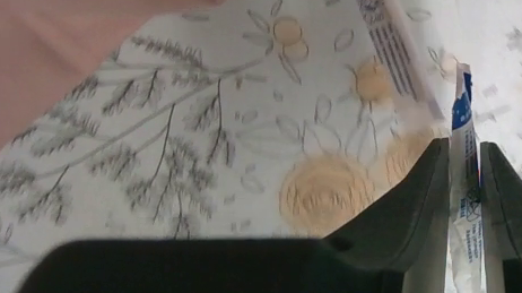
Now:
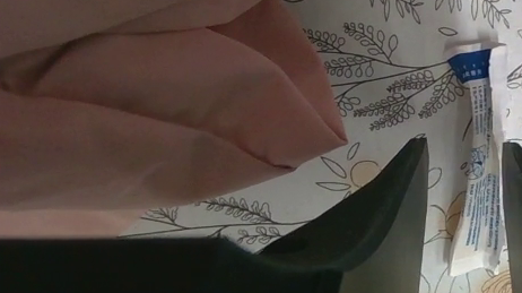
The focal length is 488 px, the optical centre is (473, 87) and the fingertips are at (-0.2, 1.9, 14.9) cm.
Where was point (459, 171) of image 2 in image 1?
[369, 34]
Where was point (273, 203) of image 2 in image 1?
[205, 49]
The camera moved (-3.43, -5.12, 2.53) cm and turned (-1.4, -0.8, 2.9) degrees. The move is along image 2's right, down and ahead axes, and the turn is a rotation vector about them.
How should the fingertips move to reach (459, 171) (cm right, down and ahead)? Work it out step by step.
Same point in image 1: (369, 34)
Lens distortion: small
Corrected for the turn = (369, 34) rotated by (1.4, 0.8, -2.9) degrees = (373, 27)
Shift in y = 27 - 171 = -144 px
Pixels from centre = 27 - 87 = -60 px
Depth = (focal length × move down - pixels from centre × move ahead) / shift = (488 × (-5.12) - (-60) × 2.53) / (-144) = (-2498.56 - (-151.8)) / (-144) = -2346.76 / (-144) = 16.3 cm
Right of the camera = (x - centre x) × depth / focal length = (459 - 473) × 16.3 / 488 = -0.5 cm
Down from the camera = (y - centre y) × depth / focal length = (171 - 87) × 16.3 / 488 = 2.8 cm
From the fingertips = (right, down, depth) - fingertips = (-0.5, 2.8, 16.3) - (-0.2, 1.9, 14.9) = (-0.3, 0.9, 1.4) cm
Between the fingers? maybe
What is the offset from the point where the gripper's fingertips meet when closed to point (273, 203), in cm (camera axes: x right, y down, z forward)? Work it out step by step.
Same point in image 1: (205, 49)
Lens distortion: small
Corrected for the turn = (205, 49) rotated by (1.4, 0.8, -2.9) degrees = (211, 51)
Shift in y = 51 - 203 = -152 px
Pixels from centre = 51 - 87 = -36 px
Depth = (focal length × move down - pixels from centre × move ahead) / shift = (488 × (-5.12) - (-36) × 2.53) / (-152) = (-2498.56 - (-91.08)) / (-152) = -2407.48 / (-152) = 15.8 cm
Right of the camera = (x - centre x) × depth / focal length = (273 - 473) × 15.8 / 488 = -6.5 cm
Down from the camera = (y - centre y) × depth / focal length = (203 - 87) × 15.8 / 488 = 3.8 cm
From the fingertips = (right, down, depth) - fingertips = (-6.5, 3.8, 15.8) - (-0.2, 1.9, 14.9) = (-6.3, 1.9, 0.9) cm
Between the fingers? no
